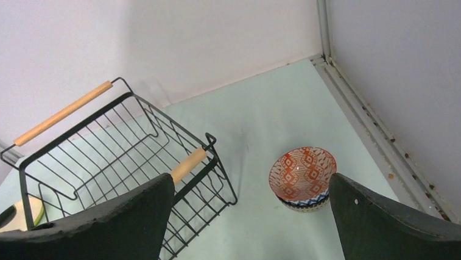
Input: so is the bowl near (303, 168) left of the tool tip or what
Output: nope
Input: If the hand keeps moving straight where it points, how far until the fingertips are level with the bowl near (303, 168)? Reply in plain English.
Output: Moving straight along its axis, the tool tip reaches the level of the bowl near (303, 168) after 20.0 centimeters.
